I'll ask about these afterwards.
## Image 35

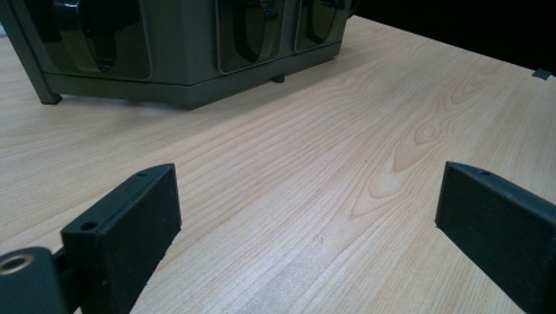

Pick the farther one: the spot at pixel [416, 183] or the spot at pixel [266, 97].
The spot at pixel [266, 97].
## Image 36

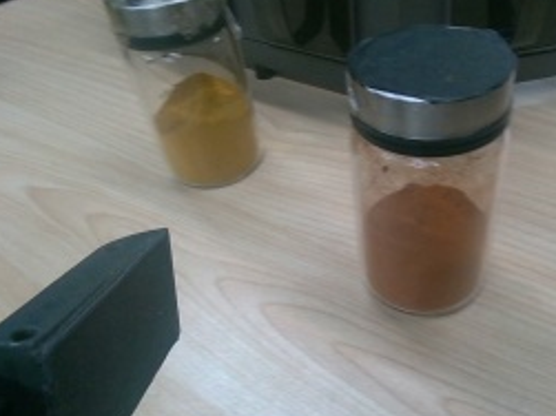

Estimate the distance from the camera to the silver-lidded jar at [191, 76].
~24.9cm.
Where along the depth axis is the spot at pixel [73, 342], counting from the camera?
~6.7cm.
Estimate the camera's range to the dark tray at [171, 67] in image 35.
~24.6cm.
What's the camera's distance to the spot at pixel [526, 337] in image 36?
~18.5cm.
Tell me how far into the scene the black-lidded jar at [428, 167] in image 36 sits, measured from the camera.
~14.9cm.
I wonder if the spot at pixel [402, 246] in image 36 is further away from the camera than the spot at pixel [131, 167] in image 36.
No.
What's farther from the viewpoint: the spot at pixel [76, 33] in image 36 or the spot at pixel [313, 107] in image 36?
The spot at pixel [76, 33] in image 36.
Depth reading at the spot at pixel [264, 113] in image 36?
~35.6cm.
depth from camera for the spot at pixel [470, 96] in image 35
~38.5cm.
